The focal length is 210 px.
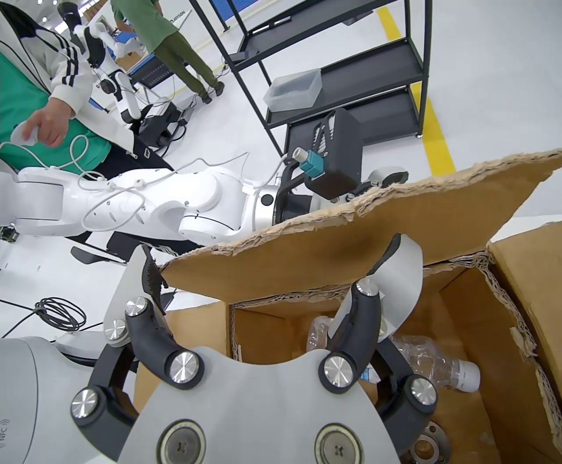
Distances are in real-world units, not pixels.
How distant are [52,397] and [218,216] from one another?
1.261 feet

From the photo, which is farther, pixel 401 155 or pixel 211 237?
pixel 401 155

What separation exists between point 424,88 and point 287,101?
65.2 centimetres

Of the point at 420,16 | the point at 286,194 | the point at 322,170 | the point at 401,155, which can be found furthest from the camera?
the point at 420,16

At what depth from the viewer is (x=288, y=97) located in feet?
3.65

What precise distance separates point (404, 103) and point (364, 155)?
0.38 m

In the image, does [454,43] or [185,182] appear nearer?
[185,182]

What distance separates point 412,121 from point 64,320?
1.64 m

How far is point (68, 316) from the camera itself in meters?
0.51

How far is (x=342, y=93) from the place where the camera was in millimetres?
1039

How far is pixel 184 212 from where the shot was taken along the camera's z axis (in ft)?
0.88

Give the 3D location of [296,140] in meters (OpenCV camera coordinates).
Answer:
(0.189, -0.611, 1.468)

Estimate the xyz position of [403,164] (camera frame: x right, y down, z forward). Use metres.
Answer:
(0.717, -0.337, 1.083)

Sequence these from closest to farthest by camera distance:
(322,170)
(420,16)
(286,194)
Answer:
(322,170), (286,194), (420,16)

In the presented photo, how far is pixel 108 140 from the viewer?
694mm

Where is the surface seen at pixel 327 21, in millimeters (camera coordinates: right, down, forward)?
(225, -780, 741)

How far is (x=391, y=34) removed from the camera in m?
1.58

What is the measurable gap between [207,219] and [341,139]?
176 millimetres

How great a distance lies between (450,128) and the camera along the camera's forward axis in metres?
1.03

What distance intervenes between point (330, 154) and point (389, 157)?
3.990ft

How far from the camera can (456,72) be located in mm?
1138

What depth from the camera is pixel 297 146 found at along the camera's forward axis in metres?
1.44

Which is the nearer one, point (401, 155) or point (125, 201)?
point (125, 201)
